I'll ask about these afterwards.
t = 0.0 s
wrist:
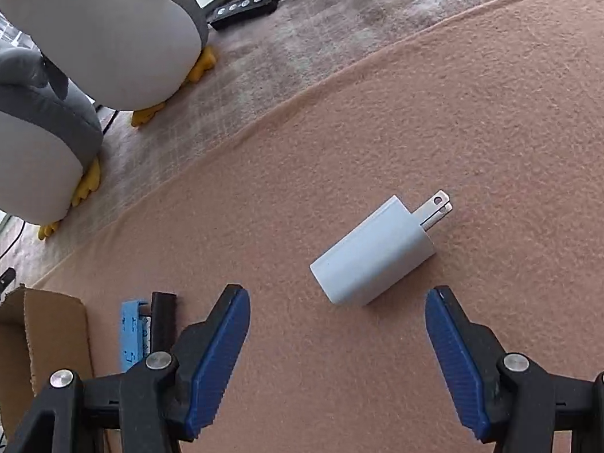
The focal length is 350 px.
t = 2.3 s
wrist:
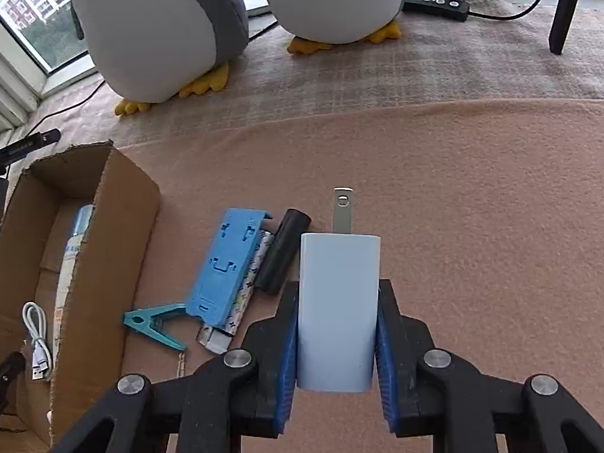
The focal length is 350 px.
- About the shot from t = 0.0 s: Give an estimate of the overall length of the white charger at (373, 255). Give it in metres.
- 0.063 meters
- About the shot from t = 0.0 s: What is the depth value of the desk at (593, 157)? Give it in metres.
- 0.140 meters
